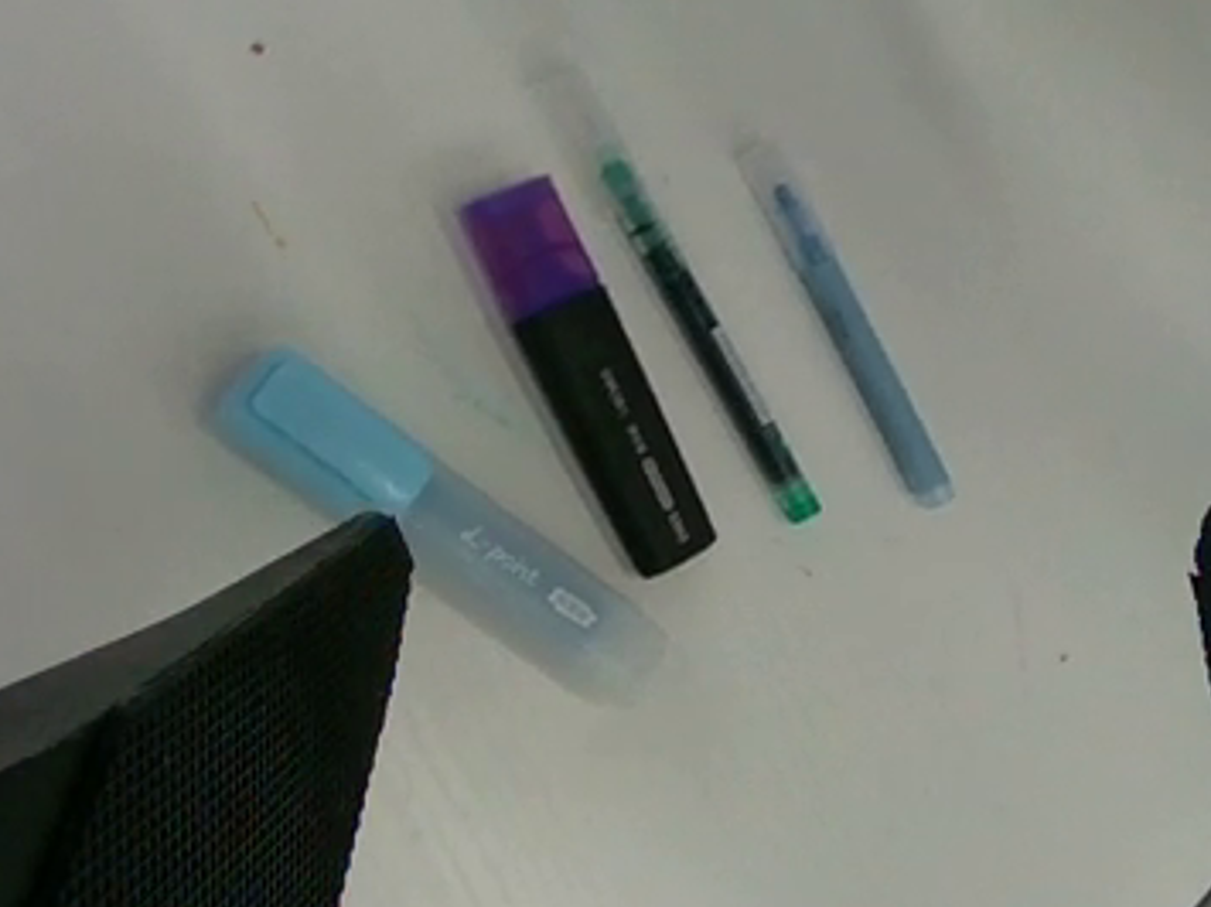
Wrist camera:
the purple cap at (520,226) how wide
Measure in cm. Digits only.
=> 2.5
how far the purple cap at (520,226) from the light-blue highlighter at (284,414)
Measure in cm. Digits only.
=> 7.7
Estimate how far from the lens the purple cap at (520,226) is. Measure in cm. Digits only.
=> 33.6
